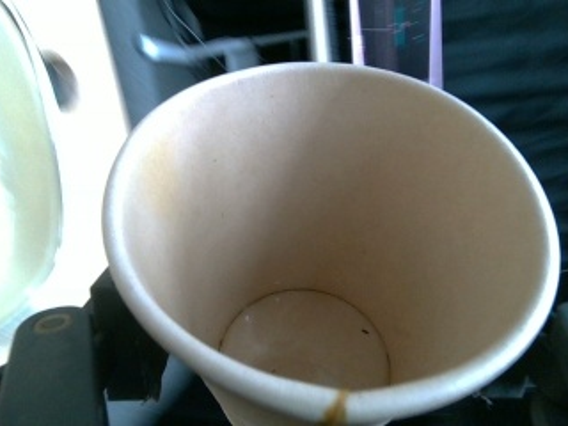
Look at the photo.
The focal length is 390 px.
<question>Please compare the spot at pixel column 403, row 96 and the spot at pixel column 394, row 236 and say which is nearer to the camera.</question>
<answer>Looks like the spot at pixel column 403, row 96.</answer>
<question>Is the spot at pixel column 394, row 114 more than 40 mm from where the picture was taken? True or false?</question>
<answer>true</answer>
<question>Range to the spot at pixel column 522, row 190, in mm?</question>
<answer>Its depth is about 71 mm.</answer>
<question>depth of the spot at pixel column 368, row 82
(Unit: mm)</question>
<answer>91 mm or so.</answer>
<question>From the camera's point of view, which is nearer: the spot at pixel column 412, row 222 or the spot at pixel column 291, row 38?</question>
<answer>I'd say the spot at pixel column 412, row 222.</answer>
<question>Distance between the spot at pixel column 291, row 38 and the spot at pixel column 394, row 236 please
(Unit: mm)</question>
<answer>My estimate is 1833 mm.</answer>
